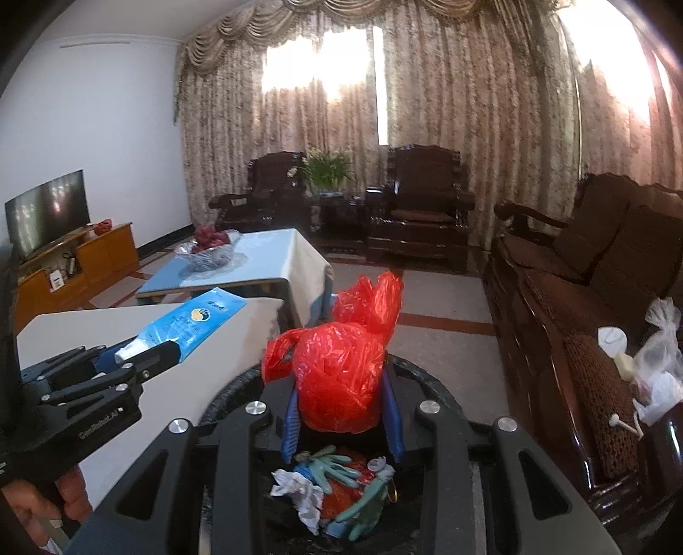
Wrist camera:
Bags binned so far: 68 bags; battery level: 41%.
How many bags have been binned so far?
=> 68 bags
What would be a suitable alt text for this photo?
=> A gripper holds a red plastic bag over a black-lined bin in a living room with dark wooden furniture.
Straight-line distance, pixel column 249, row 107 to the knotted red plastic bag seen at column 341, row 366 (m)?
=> approx 3.57 m
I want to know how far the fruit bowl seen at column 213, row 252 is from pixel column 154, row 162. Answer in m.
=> About 3.42 m apart.
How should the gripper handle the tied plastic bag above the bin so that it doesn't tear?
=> Hold it gently but securely near the knot and lower it slowly.
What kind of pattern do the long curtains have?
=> A mottled, floral-like pattern
